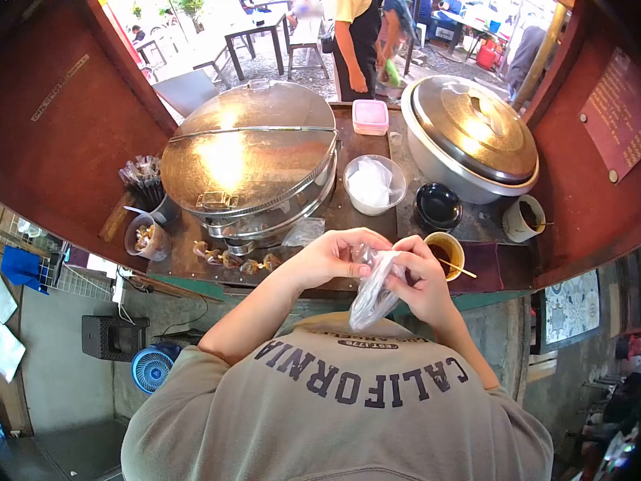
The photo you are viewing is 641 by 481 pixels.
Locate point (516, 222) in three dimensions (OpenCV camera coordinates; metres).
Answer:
(0.510, -0.053, 0.490)

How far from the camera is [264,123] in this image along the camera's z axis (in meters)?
0.477

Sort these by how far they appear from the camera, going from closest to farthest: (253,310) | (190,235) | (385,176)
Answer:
(253,310)
(385,176)
(190,235)

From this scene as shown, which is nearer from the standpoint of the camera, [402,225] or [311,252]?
[311,252]

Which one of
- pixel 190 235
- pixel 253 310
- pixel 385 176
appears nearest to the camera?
pixel 253 310

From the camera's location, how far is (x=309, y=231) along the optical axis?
0.456 metres

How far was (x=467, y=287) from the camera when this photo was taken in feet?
1.679

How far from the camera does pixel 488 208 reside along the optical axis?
579 millimetres

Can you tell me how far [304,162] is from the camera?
43.3 centimetres

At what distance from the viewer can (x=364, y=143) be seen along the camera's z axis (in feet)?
2.288

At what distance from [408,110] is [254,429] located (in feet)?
2.135

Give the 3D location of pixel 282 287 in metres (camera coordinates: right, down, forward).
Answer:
(-0.050, 0.062, 0.321)

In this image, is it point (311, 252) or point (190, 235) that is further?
point (190, 235)

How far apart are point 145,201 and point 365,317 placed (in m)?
0.616

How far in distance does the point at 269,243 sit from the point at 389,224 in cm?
29.5

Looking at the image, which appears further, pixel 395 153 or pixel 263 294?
pixel 395 153

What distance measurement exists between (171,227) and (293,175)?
1.461 feet

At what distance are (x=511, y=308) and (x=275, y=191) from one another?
1040mm

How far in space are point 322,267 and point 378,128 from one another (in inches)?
21.46

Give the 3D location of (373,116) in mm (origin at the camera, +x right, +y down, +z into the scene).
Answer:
(160, -371, 663)

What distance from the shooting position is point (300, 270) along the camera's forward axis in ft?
1.047

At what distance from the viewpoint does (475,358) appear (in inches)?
11.33

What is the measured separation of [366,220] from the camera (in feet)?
1.981
